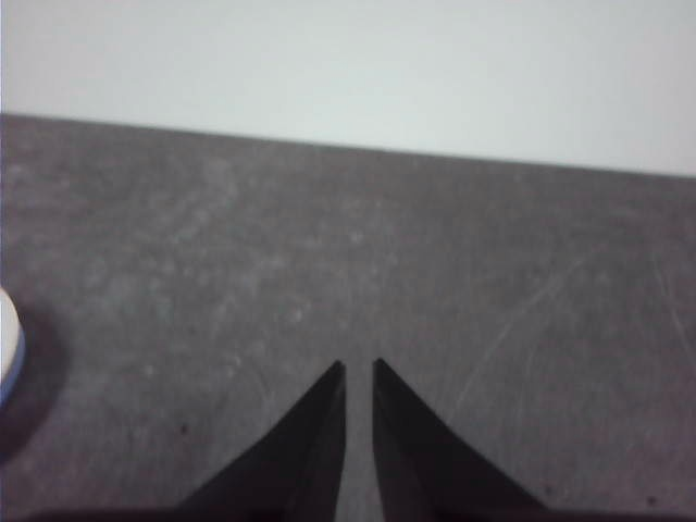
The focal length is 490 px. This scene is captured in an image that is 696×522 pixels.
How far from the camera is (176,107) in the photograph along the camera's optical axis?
0.72 meters

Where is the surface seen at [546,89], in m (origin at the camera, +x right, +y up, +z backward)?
(0.249, 0.223, -0.646)

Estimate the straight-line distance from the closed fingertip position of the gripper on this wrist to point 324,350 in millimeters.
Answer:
216

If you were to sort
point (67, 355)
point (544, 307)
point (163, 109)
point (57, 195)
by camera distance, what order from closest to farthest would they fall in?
1. point (67, 355)
2. point (544, 307)
3. point (57, 195)
4. point (163, 109)

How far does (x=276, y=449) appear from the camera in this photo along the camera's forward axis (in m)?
0.08

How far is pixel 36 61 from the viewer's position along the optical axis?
70.7 cm

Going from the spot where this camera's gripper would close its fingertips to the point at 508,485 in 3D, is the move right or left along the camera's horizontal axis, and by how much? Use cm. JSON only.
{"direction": "right", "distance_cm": 2.1}

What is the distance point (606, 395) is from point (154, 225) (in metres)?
0.40

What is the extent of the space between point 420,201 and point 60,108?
0.57m

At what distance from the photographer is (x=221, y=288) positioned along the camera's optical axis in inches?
15.32

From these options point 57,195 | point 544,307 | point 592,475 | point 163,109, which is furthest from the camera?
point 163,109

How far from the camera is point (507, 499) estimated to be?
68 mm

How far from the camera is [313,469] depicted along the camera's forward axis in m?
0.08

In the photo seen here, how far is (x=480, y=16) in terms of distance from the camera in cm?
61.2

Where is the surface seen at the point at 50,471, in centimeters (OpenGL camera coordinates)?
(-15.2, -10.5, -24.3)

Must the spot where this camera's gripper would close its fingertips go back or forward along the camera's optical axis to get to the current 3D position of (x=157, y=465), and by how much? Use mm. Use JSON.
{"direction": "forward", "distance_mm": 128}

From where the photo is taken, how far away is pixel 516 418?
0.30 meters

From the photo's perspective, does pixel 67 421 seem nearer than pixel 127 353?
Yes

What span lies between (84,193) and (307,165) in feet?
0.84

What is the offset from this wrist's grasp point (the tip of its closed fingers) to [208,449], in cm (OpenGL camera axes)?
(-8.0, -7.2, -13.9)

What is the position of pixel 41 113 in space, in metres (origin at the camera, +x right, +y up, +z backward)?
(-0.479, 0.222, -0.748)

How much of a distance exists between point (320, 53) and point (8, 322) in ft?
1.67

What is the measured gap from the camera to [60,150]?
2.046ft

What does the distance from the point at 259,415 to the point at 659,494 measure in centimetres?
22.0

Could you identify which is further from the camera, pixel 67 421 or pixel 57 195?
pixel 57 195

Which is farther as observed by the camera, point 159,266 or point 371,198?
point 371,198

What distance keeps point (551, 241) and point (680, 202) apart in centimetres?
23.8
